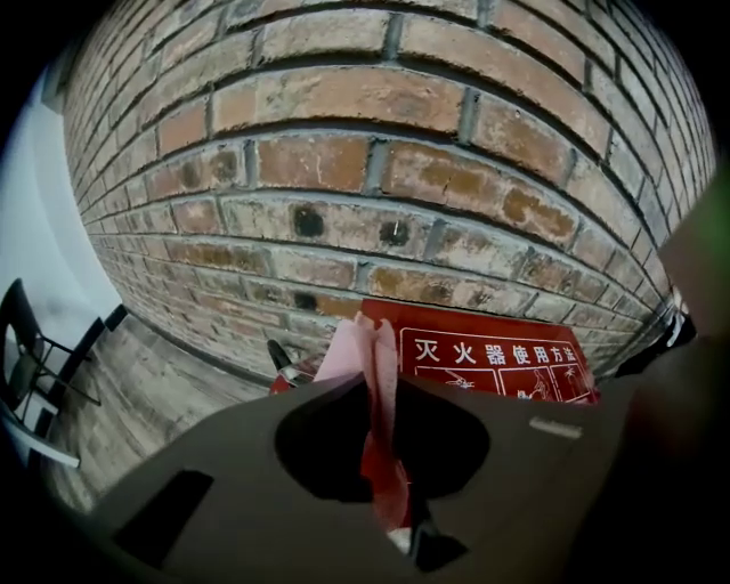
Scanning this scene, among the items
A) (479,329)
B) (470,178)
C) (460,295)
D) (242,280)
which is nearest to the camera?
(470,178)

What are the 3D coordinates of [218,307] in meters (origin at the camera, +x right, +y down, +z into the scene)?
(-0.304, 0.036, 0.283)

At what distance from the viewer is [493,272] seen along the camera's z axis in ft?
0.585

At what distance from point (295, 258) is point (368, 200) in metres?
0.109

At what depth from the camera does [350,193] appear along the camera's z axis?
0.475 ft

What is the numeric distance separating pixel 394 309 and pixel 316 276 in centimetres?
10.3

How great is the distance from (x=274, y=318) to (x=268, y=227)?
170 millimetres

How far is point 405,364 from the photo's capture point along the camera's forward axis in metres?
0.139

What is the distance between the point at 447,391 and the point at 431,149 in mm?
167

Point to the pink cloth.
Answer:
(363, 356)

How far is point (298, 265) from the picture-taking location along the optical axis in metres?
0.200

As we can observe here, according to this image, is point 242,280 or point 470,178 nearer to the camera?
point 470,178

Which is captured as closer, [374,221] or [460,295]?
[374,221]

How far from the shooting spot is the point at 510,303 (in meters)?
0.204

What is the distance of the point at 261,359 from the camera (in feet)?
1.355

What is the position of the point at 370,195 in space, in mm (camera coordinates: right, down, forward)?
(1, -86, 145)

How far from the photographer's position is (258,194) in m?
0.148

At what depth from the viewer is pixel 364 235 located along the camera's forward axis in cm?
17.0
